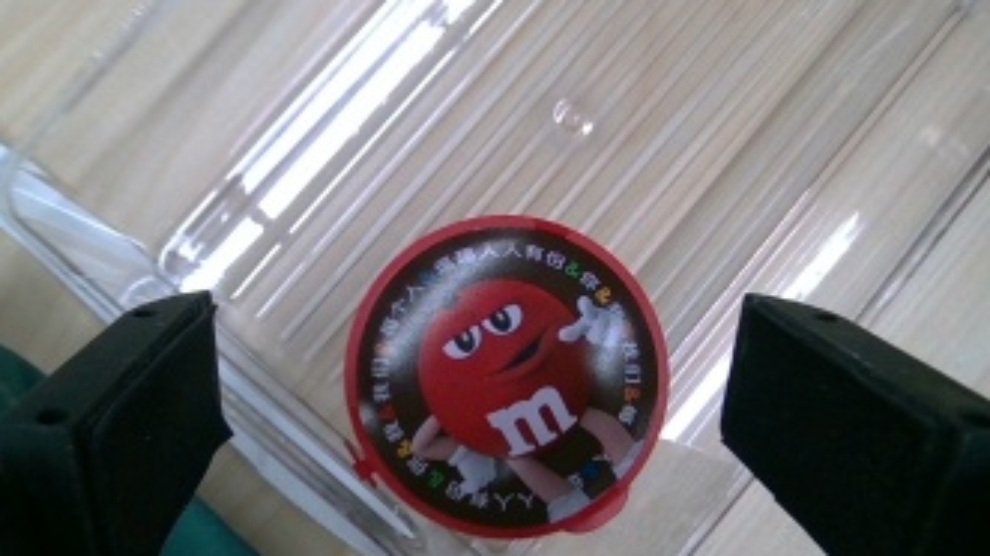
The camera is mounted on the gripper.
Q1. Confirm or deny: the round red candy tin at pixel (509, 375) is wider than 10 centimetres. Reply YES or NO.
A1. NO

Q2. In this picture, how far from the camera is the round red candy tin at pixel (509, 375)? (in centimetres) Spell it out.
A2. thirteen centimetres

